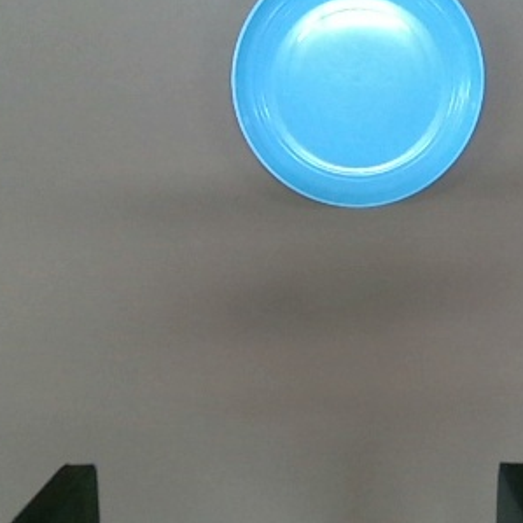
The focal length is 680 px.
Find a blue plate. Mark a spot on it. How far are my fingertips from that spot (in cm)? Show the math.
Where the fingertips would meet: pixel (300, 479), depth ≈ 16.4 cm
Blue plate: pixel (359, 70), depth ≈ 54.2 cm
Ahead = object depth − fingertip depth = 54.2 − 16.4 = 37.8 cm
Right of the fingertips ≈ 2.3 cm
Down from the fingertips ≈ -18.4 cm
Straight-line distance = √(ahead² + right² + down²) = √(37.8² + 2.3² + (-18.4)²) = 42.1 cm
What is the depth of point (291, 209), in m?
0.577
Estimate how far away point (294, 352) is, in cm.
61.1
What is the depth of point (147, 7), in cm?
53.5
